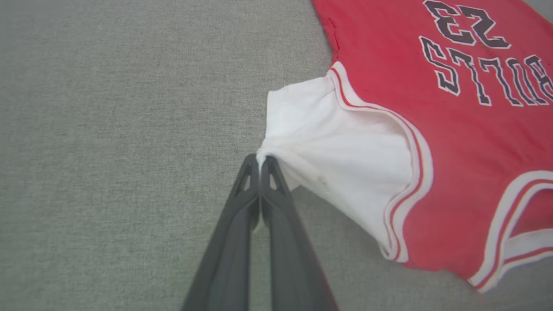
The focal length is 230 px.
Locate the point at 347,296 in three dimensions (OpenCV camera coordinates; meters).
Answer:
(0.043, 0.087, 0.141)

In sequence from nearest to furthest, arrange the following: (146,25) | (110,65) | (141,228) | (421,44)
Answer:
(141,228)
(110,65)
(146,25)
(421,44)

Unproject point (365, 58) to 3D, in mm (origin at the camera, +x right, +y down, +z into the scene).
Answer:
(82, -89, 202)

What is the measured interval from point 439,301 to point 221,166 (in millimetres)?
170

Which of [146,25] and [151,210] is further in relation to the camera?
[146,25]

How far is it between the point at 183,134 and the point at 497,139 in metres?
0.253

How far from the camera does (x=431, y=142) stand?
170 mm

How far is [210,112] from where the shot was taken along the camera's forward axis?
6.53 inches

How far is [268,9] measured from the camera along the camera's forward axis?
0.225 metres

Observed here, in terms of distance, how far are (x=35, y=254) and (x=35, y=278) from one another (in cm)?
1.4

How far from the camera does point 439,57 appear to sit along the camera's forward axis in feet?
0.714

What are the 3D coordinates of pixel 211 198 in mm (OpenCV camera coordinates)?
(-42, 28, 146)

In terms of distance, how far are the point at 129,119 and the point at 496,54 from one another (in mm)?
366

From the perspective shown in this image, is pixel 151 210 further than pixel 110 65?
No

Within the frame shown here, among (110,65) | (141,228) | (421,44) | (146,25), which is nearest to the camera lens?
(141,228)

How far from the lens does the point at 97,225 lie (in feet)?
0.436

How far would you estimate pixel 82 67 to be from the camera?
0.173 metres

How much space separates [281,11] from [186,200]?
0.680 ft

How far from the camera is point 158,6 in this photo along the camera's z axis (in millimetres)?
213

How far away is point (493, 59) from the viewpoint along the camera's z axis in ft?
0.747

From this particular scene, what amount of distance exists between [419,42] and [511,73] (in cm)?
10.3

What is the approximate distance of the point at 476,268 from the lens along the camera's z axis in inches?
5.94

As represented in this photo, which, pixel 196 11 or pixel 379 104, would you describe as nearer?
pixel 379 104
